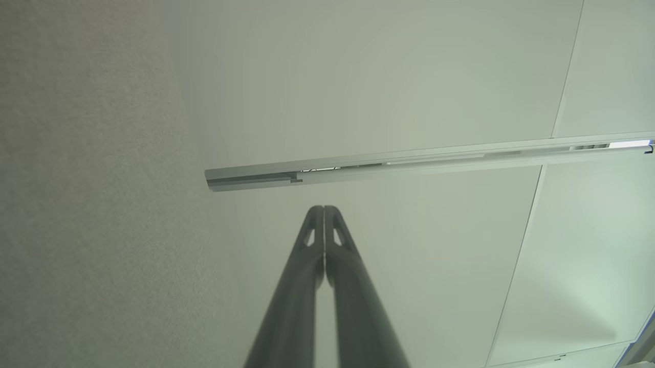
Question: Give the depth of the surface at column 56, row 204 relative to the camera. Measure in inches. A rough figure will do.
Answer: It's roughly 6in from the lens.

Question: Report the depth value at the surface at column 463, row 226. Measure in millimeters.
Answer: About 725mm from the camera.

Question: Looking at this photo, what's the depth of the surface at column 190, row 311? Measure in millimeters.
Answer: Depth: 284mm.

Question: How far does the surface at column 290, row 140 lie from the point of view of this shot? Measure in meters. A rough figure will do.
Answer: 0.62m.

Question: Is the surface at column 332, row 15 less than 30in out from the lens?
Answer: yes

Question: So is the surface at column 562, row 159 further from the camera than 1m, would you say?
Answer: no

